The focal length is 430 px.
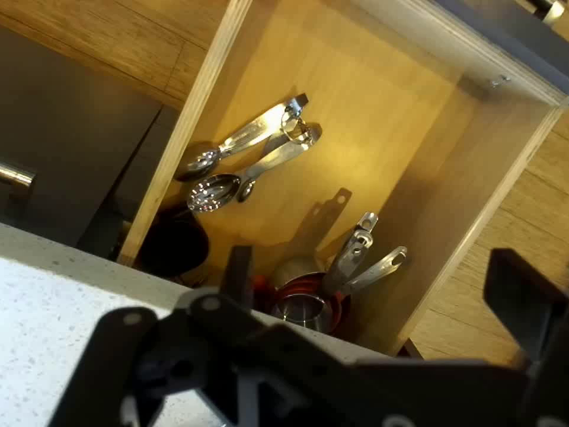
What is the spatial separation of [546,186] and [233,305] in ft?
5.839

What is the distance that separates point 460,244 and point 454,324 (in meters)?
1.466

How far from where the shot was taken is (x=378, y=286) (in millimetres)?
459

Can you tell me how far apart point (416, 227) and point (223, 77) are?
0.236m

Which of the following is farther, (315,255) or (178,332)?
(315,255)

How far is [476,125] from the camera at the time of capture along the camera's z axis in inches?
16.30

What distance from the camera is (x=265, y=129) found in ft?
1.277

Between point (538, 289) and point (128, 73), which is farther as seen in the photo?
point (128, 73)

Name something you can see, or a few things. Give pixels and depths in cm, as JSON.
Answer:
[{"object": "measuring spoons", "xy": [261, 128], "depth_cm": 38.9}]

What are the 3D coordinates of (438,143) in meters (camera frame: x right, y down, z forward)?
(0.152, -0.069, 0.429)

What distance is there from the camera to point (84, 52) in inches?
41.18

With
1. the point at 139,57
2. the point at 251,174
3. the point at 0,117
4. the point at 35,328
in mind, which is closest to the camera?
the point at 35,328

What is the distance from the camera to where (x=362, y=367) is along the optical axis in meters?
0.092

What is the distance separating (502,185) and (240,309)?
1.050ft

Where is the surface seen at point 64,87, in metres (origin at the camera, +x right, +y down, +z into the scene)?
(-0.334, -0.191, 0.663)

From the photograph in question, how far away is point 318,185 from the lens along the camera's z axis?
16.74 inches

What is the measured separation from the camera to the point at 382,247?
0.457 m

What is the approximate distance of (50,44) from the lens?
1029mm
